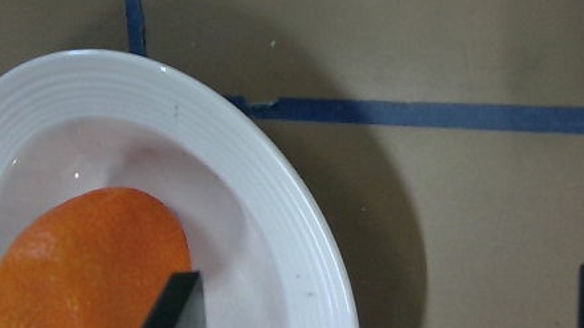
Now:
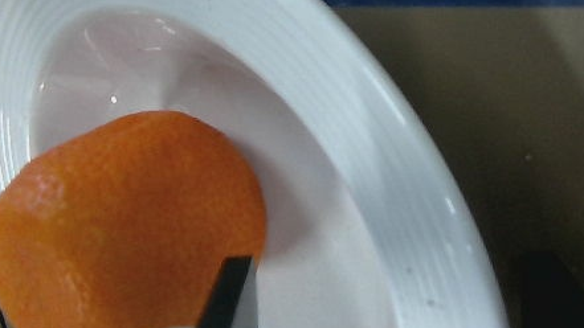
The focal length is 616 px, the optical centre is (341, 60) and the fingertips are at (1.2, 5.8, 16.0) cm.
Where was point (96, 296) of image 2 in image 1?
[93, 311]
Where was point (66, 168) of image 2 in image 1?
[70, 227]
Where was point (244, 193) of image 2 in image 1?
[179, 242]
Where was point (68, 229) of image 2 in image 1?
[77, 267]
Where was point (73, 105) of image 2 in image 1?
[34, 183]
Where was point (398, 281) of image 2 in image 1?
[291, 284]
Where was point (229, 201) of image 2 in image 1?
[172, 247]
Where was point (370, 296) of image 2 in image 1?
[265, 305]
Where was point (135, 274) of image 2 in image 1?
[119, 295]
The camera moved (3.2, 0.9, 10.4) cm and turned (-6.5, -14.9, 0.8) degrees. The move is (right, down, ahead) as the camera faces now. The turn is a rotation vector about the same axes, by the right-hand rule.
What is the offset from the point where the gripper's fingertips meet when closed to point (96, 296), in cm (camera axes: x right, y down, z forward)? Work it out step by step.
Match in image 1: (93, 311)
Lens distortion: small
Without the rotation = (93, 311) rotated by (6.5, 14.9, -0.8) degrees = (273, 222)
Disparity in x = 273 − 96 = 177 px
Pixels from centre = 273 − 341 = -68 px
Depth = (focal length × move right − pixels from centre × move ahead) / disparity = (616 × 3.2 − (-68) × 10.4) / 177 = (1971.2 − (-707.2)) / 177 = 2678.4 / 177 = 15.1 cm
Right of the camera = (x − centre x) × depth / focal length = (96 − 341) × 15.1 / 616 = -6.0 cm
Down from the camera = (y − centre y) × depth / focal length = (296 − 60) × 15.1 / 616 = 5.8 cm
Offset = (right, down, depth) − fingertips = (-6.0, 5.8, 15.1) − (1.2, 5.8, 16.0) = (-7.2, 0.0, -0.9) cm
Would closing now pinch that exact spot? no
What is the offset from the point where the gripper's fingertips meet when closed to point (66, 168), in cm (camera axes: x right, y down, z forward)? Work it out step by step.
Match in image 1: (70, 227)
Lens distortion: small
Without the rotation = (70, 227) rotated by (6.5, 14.9, -0.8) degrees = (251, 147)
Disparity in x = 251 − 66 = 185 px
Pixels from centre = 251 − 341 = -90 px
Depth = (focal length × move right − pixels from centre × move ahead) / disparity = (616 × 3.2 − (-90) × 10.4) / 185 = (1971.2 − (-936)) / 185 = 2907.2 / 185 = 15.7 cm
Right of the camera = (x − centre x) × depth / focal length = (66 − 341) × 15.7 / 616 = -7.0 cm
Down from the camera = (y − centre y) × depth / focal length = (168 − 60) × 15.7 / 616 = 2.8 cm
Offset = (right, down, depth) − fingertips = (-7.0, 2.8, 15.7) − (1.2, 5.8, 16.0) = (-8.2, -3.0, -0.3) cm
Would closing now pinch that exact spot? no
